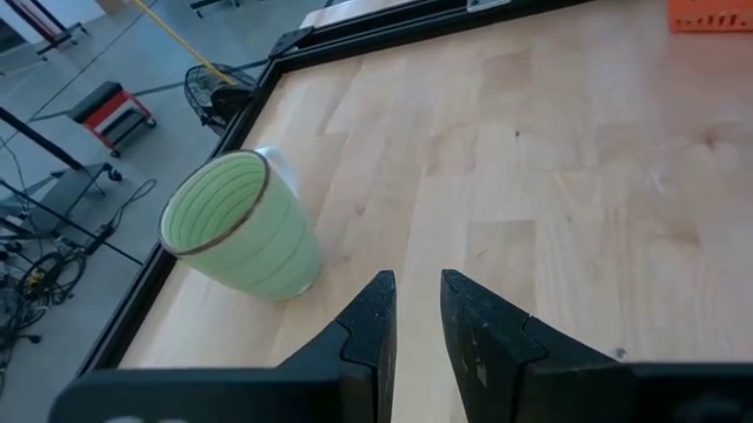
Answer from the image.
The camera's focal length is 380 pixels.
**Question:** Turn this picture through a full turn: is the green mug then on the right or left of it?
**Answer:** Left.

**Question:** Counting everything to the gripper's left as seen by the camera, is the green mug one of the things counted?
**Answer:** Yes.

